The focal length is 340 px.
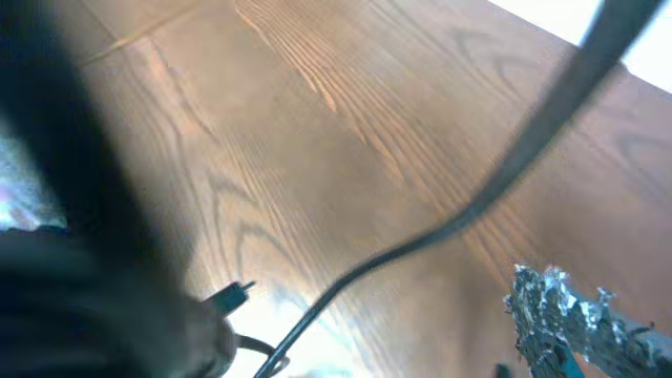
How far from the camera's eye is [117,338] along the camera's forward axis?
6.9cm

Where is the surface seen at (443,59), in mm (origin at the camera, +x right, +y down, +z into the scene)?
(179, -207, 548)

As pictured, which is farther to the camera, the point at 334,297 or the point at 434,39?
the point at 434,39

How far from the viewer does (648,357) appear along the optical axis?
0.06 meters

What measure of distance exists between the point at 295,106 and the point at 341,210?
0.696 feet

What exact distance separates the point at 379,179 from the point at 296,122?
17.5 cm

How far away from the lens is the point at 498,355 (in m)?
0.35

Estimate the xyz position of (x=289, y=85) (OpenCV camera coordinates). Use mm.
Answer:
(-76, -178, 597)

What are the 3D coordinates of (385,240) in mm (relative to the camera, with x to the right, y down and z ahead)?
(67, 68, 429)

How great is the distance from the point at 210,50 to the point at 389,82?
0.39 meters

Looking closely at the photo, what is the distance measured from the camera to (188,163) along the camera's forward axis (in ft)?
1.84

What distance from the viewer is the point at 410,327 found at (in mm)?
377

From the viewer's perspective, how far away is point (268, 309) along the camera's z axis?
0.42 meters

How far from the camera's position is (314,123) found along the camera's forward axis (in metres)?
0.54

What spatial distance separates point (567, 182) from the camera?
0.41m

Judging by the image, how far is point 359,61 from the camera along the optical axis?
0.59 metres

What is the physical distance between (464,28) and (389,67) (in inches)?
5.72

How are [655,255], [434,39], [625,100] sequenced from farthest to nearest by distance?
[434,39], [625,100], [655,255]

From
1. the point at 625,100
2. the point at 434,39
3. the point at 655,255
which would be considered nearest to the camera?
the point at 655,255

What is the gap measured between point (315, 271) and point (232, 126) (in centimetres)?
29.7

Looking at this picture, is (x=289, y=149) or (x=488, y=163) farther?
(x=289, y=149)

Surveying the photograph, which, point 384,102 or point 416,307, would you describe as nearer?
point 416,307

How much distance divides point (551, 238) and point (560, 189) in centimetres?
6.7
